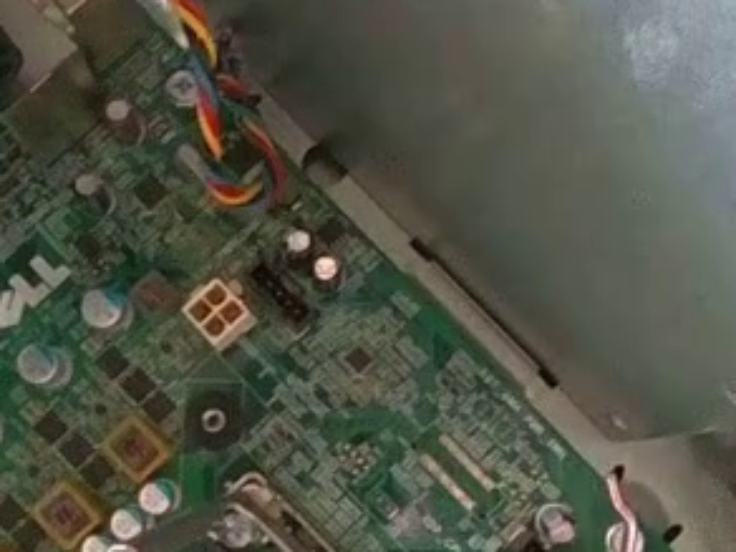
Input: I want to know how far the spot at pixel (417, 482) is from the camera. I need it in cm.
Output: Approx. 20.4 centimetres
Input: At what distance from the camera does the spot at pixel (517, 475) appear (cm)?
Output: Approx. 20.6 centimetres
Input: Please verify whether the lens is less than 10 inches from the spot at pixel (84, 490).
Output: Yes
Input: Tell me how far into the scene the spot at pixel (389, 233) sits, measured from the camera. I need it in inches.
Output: Approx. 8.8 inches
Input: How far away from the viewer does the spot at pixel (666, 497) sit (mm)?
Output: Approx. 216 millimetres
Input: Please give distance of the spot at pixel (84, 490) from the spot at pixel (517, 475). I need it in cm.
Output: Approx. 8.9 centimetres
